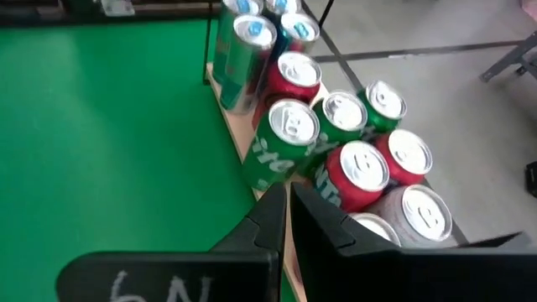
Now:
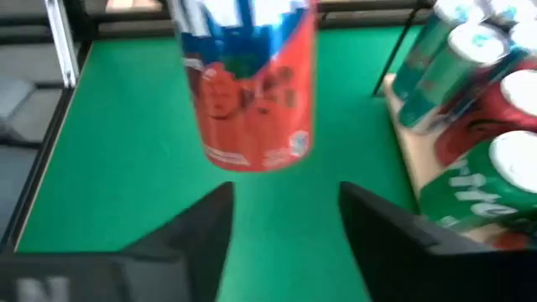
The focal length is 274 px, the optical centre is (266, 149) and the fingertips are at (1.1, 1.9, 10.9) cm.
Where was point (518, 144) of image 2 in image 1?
[285, 110]
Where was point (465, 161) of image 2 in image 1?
[257, 130]
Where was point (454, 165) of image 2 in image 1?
[253, 135]
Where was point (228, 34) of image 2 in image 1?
out of view
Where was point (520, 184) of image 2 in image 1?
[289, 140]
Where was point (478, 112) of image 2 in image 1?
[267, 88]
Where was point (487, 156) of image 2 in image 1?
[268, 123]
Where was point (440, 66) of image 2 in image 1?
[234, 52]
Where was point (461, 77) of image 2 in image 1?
[251, 60]
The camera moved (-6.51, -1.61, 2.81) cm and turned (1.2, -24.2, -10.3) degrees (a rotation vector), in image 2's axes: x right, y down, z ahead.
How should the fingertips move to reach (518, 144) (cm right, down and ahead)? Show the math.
Match in image 1: (285, 110)
Lens distortion: small
Without the rotation = (285, 110) rotated by (-1.2, 24.2, 10.3) degrees = (419, 127)
Parallax in x = 419 - 518 = -99 px
Pixels from centre = 419 - 266 = 153 px
Depth = (focal length * move right - pixels from centre * move ahead) / parallax = (274 * (-6.51) - 153 * 2.81) / (-99) = (-1783.74 - 429.93) / (-99) = -2213.67 / (-99) = 22.4 cm
Right of the camera: about 20.9 cm
Down from the camera: about -0.3 cm
From the fingertips = (right, down, depth) - fingertips = (20.9, -0.3, 22.4) - (1.1, 1.9, 10.9) = (19.8, -2.2, 11.5) cm
Between the fingers? no
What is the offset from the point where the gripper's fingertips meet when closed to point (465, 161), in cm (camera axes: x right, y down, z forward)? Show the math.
Match in image 1: (257, 130)
Lens distortion: small
Without the rotation = (257, 130) rotated by (-1.2, 24.2, 10.3) degrees = (381, 144)
Parallax in x = 381 - 465 = -84 px
Pixels from centre = 381 - 266 = 115 px
Depth = (focal length * move right - pixels from centre * move ahead) / parallax = (274 * (-6.51) - 115 * 2.81) / (-84) = (-1783.74 - 323.15) / (-84) = -2106.89 / (-84) = 25.1 cm
Right of the camera: about 18.5 cm
Down from the camera: about 1.2 cm
From the fingertips = (right, down, depth) - fingertips = (18.5, 1.2, 25.1) - (1.1, 1.9, 10.9) = (17.4, -0.7, 14.2) cm
Between the fingers? no
